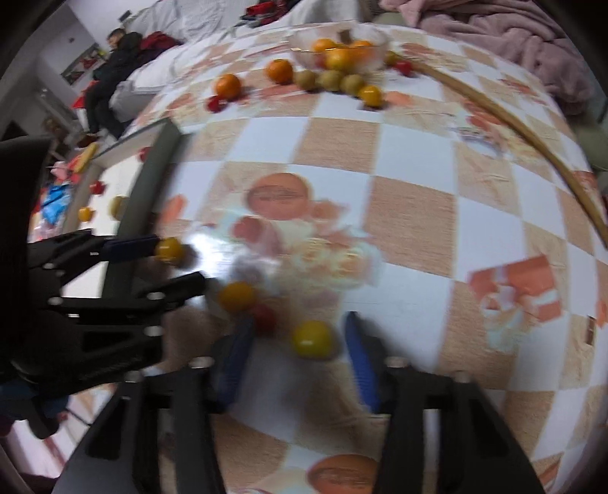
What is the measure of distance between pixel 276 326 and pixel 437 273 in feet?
0.344

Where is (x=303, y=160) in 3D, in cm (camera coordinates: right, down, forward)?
(0.4, -7.9, 17.5)

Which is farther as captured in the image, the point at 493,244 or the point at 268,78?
the point at 268,78

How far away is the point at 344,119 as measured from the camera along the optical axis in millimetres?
182

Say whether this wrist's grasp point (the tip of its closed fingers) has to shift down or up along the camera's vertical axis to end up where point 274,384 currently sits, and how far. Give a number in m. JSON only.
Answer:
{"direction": "down", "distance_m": 0.040}

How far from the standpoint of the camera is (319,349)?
114 mm

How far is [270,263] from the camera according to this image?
153 mm

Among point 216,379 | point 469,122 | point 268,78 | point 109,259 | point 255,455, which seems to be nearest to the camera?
point 216,379

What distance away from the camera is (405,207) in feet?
0.472

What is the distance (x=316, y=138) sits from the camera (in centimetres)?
18.0

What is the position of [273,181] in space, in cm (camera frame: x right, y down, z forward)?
(-1.9, -6.1, 17.4)

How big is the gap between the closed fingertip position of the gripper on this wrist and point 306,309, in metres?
0.012

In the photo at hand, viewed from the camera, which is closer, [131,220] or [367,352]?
[367,352]

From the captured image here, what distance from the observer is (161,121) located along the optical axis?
21.2 cm

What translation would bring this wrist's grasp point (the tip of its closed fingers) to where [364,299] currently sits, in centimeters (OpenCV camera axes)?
(3.8, -1.3, 0.3)

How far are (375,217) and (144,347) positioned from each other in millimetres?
151

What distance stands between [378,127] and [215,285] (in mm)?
185

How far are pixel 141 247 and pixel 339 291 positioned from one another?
0.504ft

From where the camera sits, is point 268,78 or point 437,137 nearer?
point 437,137

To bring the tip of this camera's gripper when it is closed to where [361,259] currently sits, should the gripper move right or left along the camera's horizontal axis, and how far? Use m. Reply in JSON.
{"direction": "right", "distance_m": 0.038}

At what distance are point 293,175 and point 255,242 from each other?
0.197 ft

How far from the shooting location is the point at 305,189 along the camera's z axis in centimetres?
16.5

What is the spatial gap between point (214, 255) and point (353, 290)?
0.102 m

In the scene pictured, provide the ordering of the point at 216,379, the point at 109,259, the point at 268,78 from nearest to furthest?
1. the point at 216,379
2. the point at 109,259
3. the point at 268,78

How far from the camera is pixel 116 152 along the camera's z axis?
0.244m

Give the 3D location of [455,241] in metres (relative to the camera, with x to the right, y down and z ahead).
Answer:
(0.103, -0.012, 0.128)

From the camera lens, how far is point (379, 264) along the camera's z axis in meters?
0.136
